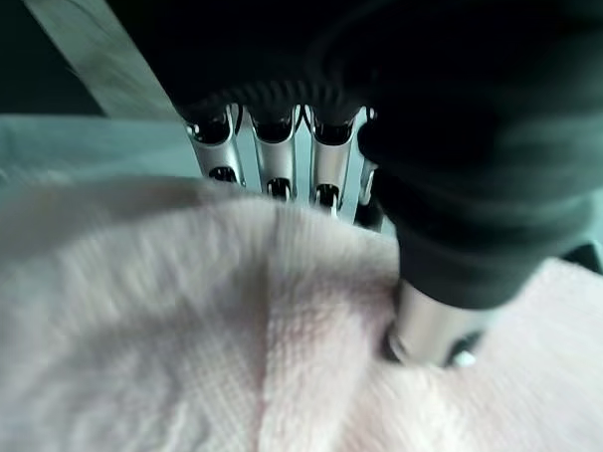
Tell me how far it is between the spot at (245, 407) and the spot at (444, 442).
[A] 277 mm
[B] 131 mm
[C] 62 mm
[D] 587 mm
[C] 62 mm

How much greater is the camera distance to the spot at (106, 282) than to the spot at (453, 432)?
[A] 5 mm
[B] 20 mm
[C] 10 mm
[D] 3 mm
[B] 20 mm

i need the depth for the spot at (251, 331)
[A] 104 mm
[B] 150 mm
[A] 104 mm

